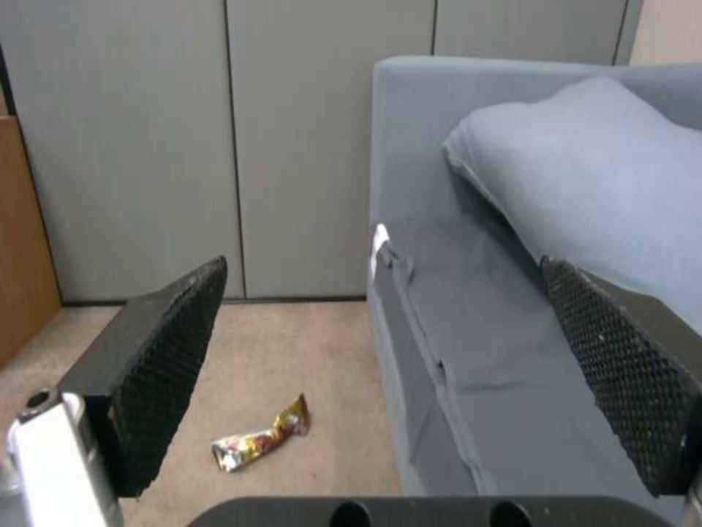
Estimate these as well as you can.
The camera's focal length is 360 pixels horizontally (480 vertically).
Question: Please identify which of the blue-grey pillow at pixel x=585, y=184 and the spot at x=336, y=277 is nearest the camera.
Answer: The blue-grey pillow at pixel x=585, y=184, it seems.

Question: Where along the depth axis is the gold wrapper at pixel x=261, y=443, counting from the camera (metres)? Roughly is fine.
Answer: Depth: 0.76m.

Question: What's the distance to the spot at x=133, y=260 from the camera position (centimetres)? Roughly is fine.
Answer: 119cm from the camera.

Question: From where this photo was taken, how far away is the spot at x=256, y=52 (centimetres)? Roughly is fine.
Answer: About 102cm.

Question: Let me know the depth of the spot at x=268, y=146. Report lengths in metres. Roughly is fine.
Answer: Roughly 1.12m from the viewpoint.

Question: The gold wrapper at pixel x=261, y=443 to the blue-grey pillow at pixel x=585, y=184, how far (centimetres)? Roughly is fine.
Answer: ~70cm

